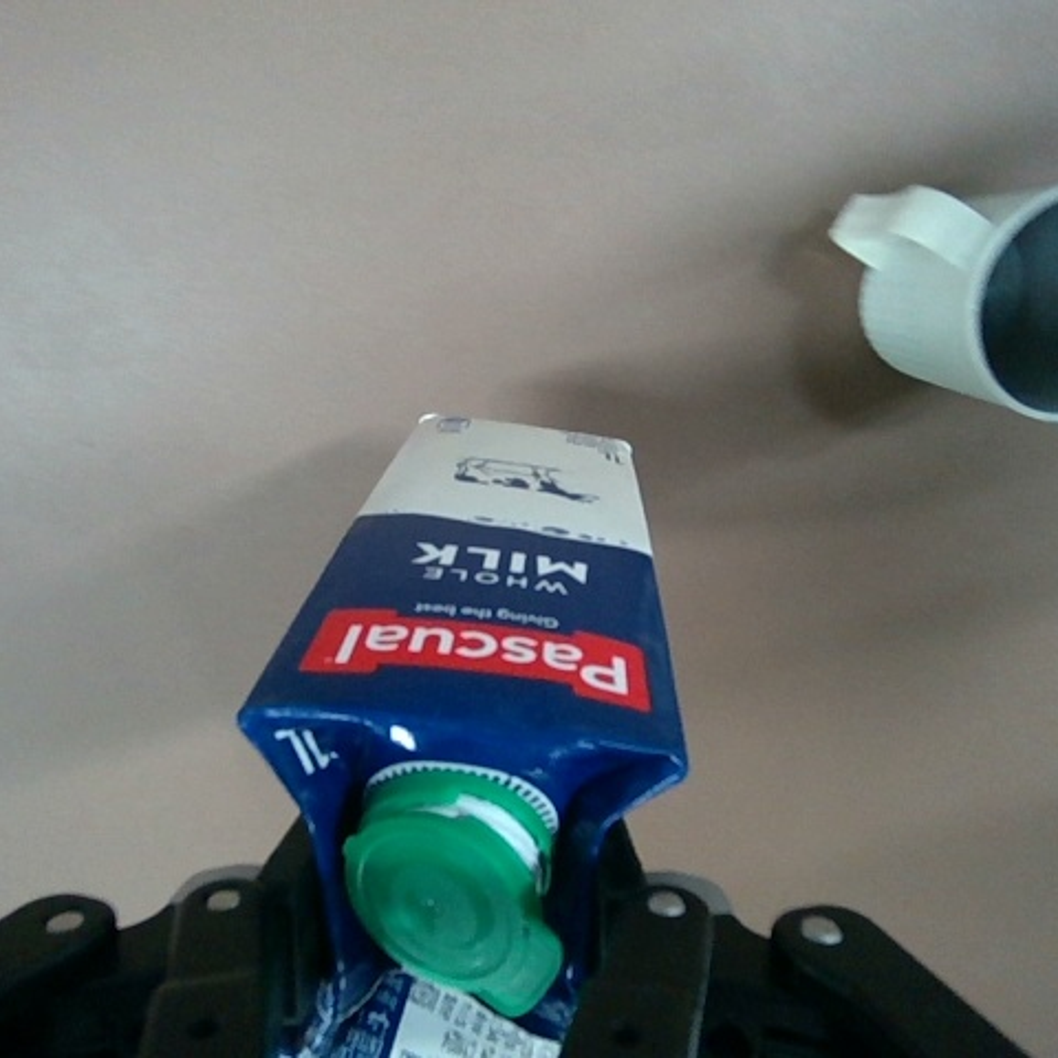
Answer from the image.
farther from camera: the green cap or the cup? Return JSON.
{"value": "cup"}
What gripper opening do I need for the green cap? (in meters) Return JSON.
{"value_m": 0.028}
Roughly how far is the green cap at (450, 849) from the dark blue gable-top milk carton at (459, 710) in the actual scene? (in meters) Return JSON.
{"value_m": 0.019}
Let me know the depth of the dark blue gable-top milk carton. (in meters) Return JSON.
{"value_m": 0.123}
